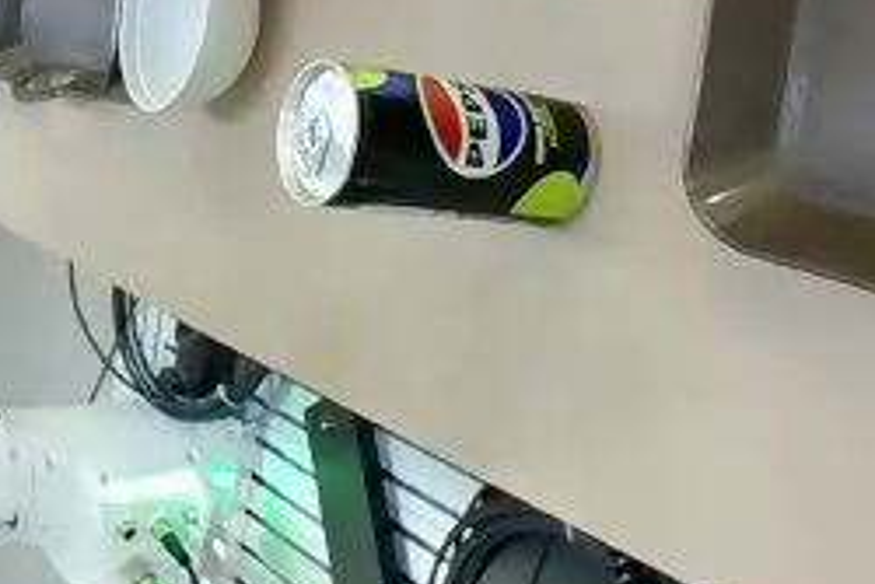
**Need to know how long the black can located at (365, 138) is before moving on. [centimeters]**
Around 12.2 cm long.

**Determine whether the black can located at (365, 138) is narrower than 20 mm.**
no

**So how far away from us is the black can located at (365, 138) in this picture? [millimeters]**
It's 427 mm away.

